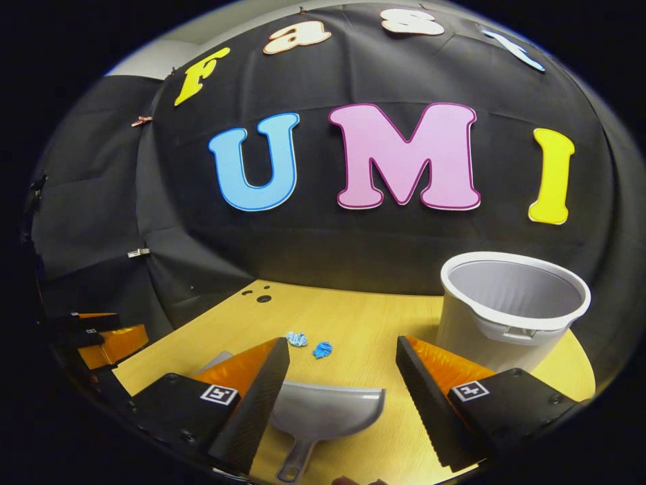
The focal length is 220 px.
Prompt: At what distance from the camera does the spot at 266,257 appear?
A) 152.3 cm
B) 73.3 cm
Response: B

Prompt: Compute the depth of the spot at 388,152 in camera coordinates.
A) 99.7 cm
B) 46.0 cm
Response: B

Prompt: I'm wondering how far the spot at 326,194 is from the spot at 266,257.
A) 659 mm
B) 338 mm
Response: B

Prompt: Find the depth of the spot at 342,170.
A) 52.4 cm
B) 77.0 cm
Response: A

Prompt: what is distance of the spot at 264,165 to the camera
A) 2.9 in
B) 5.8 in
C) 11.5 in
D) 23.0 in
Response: D

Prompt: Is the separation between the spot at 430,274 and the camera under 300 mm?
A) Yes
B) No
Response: B

